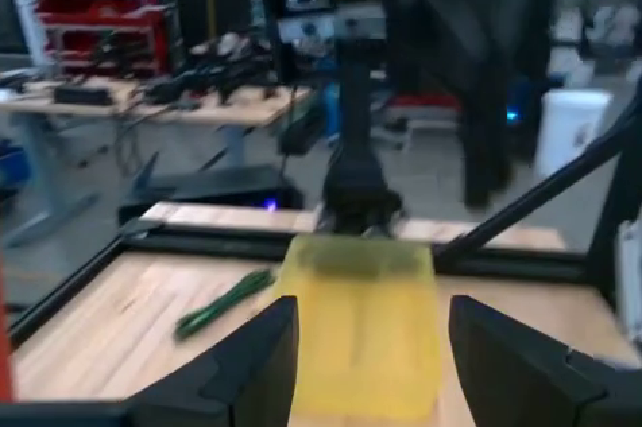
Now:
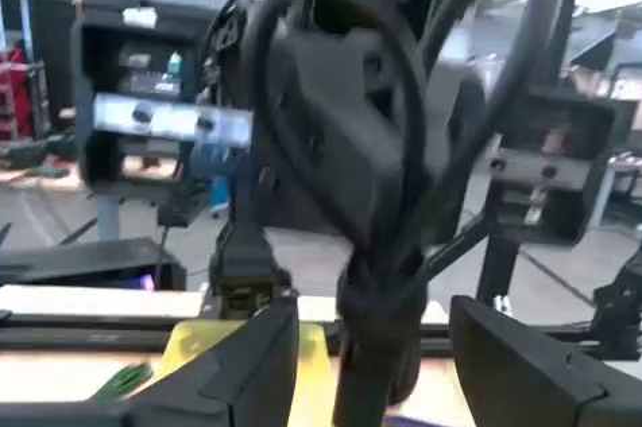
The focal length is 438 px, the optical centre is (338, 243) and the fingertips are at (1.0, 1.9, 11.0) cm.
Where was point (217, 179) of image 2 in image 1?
[332, 99]
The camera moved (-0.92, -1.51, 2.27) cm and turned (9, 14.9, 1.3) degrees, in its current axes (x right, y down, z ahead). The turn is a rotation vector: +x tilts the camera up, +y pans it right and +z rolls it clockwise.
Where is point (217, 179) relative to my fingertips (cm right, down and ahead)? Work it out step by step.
Same point in image 1: (332, 99)
Lens distortion: small
With the camera's turn undone = (332, 99) rotated by (-9, -14.9, -1.3) degrees = (215, 170)
Parallax in y = 170 - 179 = -9 px, too small to triangulate
Depth by eye: about 15.4 cm
Right of the camera = (x - centre x) * depth / focal length = (217 - 338) * 15.4 / 438 = -4.3 cm
Down from the camera = (y - centre y) * depth / focal length = (179 - 243) * 15.4 / 438 = -2.3 cm
From the fingertips = (right, down, depth) - fingertips = (-4.3, -2.3, 15.4) - (1.0, 1.9, 11.0) = (-5.3, -4.2, 4.4) cm
Would the fingertips close on that exact spot? no
